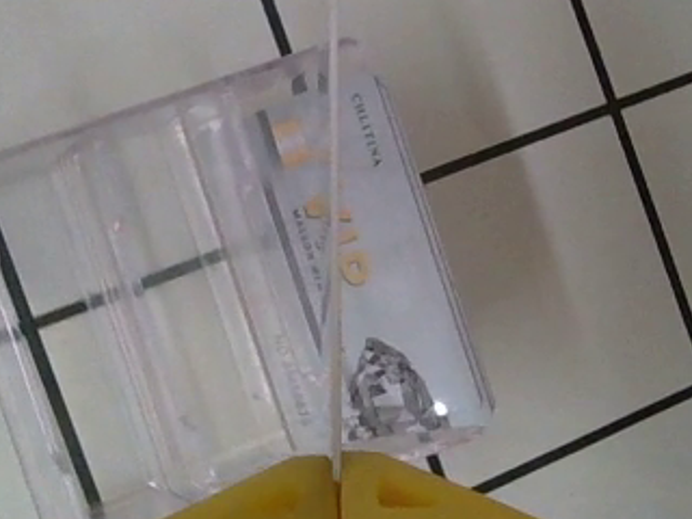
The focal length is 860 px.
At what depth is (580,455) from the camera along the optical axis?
0.949 ft

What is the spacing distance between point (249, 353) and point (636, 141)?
14.8 centimetres

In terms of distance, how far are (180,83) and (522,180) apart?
115 millimetres

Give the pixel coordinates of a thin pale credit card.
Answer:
(331,200)

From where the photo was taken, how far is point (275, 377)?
23.1 centimetres

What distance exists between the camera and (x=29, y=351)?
24.7 centimetres

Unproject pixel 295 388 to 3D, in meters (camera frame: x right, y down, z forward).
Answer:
(-0.014, 0.034, 0.229)

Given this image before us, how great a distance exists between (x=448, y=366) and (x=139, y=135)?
11.5cm

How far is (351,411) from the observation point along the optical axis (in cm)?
22.4

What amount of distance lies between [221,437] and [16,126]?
0.363 ft

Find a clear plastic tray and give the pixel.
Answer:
[124,308]

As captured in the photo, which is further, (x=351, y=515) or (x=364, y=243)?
(x=364, y=243)

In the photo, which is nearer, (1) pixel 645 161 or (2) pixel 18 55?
(2) pixel 18 55

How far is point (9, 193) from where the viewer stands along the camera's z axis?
24.5 centimetres

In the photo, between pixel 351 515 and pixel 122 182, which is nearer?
pixel 351 515

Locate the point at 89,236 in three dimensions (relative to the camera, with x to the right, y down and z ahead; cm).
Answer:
(-7.6, -0.7, 25.0)

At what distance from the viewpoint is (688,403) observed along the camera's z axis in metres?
0.298

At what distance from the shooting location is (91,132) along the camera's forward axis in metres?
0.249

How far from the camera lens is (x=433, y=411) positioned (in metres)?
0.213
